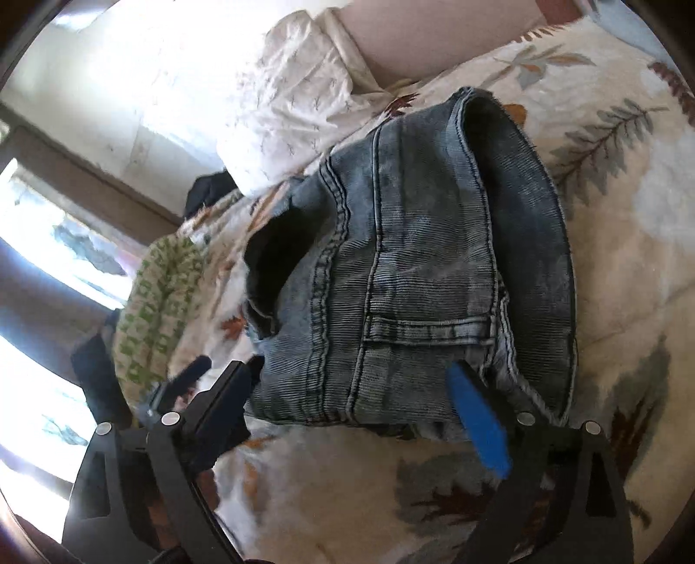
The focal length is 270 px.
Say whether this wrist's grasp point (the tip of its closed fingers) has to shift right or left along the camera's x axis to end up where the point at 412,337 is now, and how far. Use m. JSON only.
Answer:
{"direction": "right", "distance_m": 0.029}

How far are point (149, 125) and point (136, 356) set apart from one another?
97.4cm

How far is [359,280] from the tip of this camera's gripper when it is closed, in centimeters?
4.3

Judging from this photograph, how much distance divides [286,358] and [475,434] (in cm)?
11.1

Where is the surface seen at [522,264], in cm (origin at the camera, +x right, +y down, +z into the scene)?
(8.5, -1.2, 10.8)

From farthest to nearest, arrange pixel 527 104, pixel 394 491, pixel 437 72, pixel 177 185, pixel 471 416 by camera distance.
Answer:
pixel 177 185 > pixel 437 72 > pixel 527 104 > pixel 394 491 > pixel 471 416

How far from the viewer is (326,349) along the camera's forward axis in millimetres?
135

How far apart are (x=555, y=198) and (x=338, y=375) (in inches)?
5.54

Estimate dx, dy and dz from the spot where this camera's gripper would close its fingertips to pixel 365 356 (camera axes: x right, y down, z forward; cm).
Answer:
(0.8, -0.5, -0.4)

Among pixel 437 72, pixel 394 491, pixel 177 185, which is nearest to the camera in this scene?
pixel 394 491

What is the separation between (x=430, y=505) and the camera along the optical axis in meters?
0.097

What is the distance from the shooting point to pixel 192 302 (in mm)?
559

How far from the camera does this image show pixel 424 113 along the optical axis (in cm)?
12.7

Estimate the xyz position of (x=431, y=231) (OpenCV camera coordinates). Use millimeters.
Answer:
(44, -30, 130)

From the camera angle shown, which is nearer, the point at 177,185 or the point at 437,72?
the point at 437,72

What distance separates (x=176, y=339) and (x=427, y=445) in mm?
588

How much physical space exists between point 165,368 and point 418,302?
0.582 meters

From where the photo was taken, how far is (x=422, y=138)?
13.0cm

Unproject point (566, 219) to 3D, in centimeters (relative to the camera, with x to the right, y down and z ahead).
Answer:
(13.0, -4.2, 11.3)

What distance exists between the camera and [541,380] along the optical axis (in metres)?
0.083

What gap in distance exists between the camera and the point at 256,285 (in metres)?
0.188

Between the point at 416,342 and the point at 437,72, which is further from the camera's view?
the point at 437,72

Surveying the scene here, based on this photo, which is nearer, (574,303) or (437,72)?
(574,303)

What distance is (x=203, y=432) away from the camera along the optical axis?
0.066m

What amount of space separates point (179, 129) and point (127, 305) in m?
0.771

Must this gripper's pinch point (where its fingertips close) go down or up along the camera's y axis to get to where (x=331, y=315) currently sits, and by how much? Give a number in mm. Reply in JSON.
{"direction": "up", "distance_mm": 23}

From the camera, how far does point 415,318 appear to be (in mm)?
118
